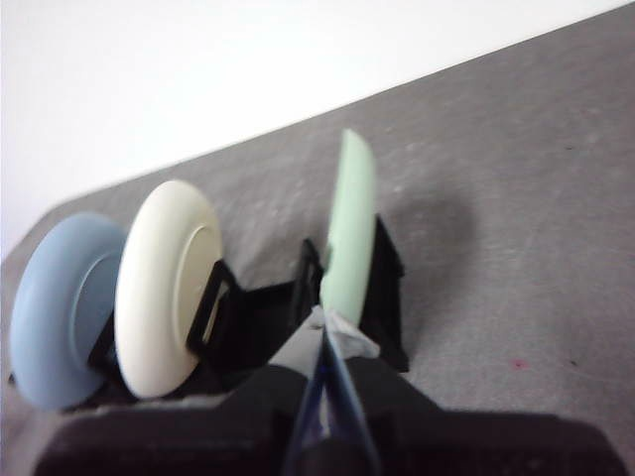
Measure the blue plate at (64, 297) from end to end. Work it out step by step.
Actual size ~ 17.8 cm
Endpoints: (48, 409), (78, 214)
Size in pixels = sqrt((78 - 48)**2 + (409 - 214)**2) = 197 px
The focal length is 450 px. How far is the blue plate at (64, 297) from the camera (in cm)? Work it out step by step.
Distance from the camera = focal length * actual size / size in pixels = 450 * 17.8 / 197 = 40.7 cm
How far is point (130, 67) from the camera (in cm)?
77.2
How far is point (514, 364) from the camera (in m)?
0.336
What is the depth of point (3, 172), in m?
0.980
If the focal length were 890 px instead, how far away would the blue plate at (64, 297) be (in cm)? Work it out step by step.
Distance from the camera = focal length * actual size / size in pixels = 890 * 17.8 / 197 = 80.4 cm
